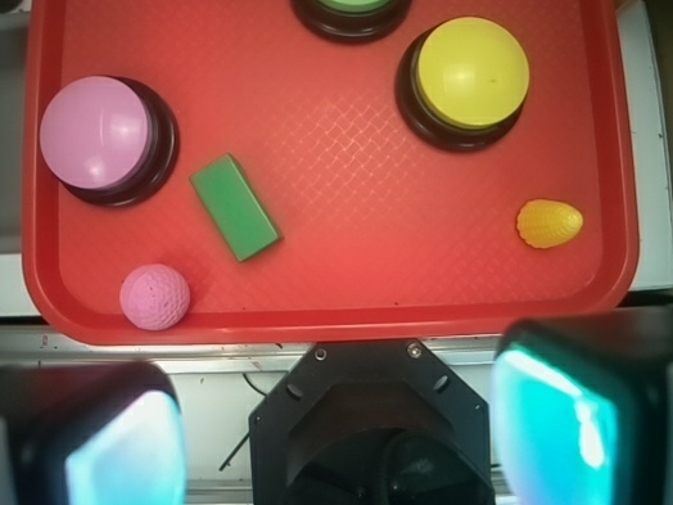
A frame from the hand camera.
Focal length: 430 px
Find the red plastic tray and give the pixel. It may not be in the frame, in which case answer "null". column 335, row 296
